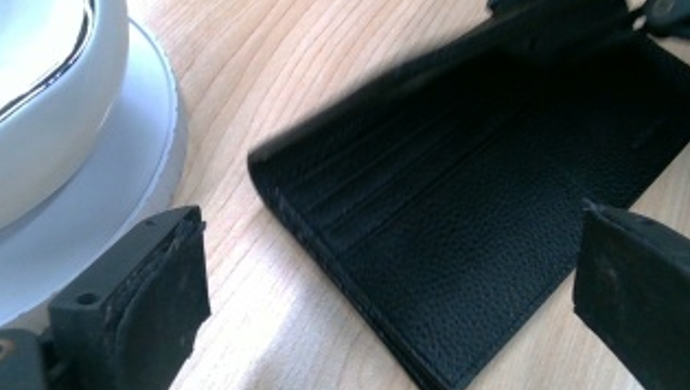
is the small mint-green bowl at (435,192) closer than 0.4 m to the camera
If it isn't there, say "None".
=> None
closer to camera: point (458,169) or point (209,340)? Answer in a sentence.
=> Point (458,169) and point (209,340) differ in depth, and the closer of them is point (209,340).
